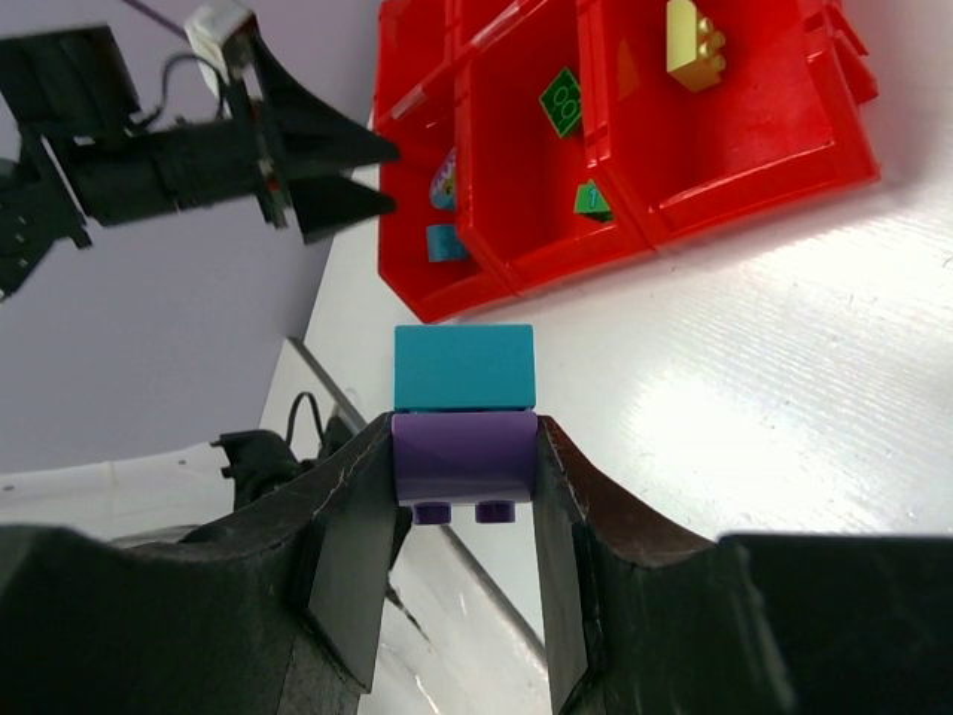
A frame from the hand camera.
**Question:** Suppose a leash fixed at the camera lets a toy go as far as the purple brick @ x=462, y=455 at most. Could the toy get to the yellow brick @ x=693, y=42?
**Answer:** no

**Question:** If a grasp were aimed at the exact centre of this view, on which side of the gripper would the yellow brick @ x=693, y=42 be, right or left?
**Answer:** right

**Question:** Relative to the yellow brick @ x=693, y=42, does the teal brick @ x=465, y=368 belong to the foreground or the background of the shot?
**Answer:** the foreground

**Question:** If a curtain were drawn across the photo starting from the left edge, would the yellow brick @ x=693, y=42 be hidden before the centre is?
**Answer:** no

